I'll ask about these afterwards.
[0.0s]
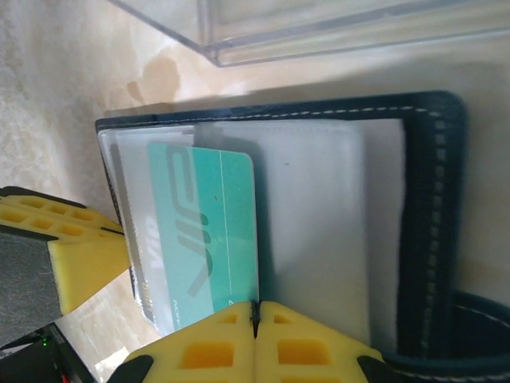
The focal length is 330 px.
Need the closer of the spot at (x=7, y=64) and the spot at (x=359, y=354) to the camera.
the spot at (x=359, y=354)
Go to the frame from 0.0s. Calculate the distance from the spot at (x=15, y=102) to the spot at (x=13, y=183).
14 centimetres
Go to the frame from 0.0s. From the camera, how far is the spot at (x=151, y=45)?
12 centimetres
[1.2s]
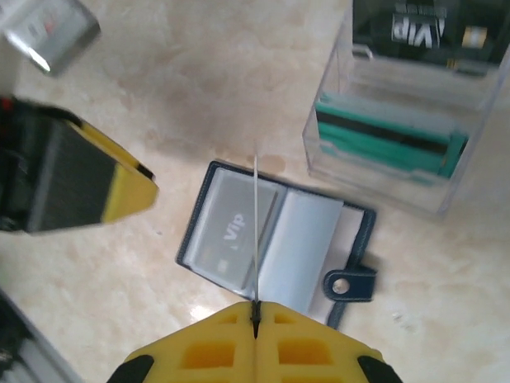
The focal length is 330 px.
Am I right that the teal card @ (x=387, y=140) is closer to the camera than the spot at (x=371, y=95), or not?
yes
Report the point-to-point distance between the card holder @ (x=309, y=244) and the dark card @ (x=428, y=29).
16 centimetres
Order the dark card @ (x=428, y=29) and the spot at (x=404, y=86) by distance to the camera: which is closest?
the dark card @ (x=428, y=29)
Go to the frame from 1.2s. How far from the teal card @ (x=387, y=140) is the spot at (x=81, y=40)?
19 centimetres
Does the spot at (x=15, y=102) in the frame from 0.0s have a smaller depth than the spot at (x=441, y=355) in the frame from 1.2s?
no
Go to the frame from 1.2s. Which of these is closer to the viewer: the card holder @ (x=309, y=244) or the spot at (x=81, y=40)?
the spot at (x=81, y=40)
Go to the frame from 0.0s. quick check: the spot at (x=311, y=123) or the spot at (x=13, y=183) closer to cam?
the spot at (x=311, y=123)
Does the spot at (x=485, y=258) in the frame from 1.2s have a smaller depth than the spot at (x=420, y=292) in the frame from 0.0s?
no
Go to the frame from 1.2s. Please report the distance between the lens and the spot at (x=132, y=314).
32 centimetres
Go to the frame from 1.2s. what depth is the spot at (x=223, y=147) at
32 centimetres
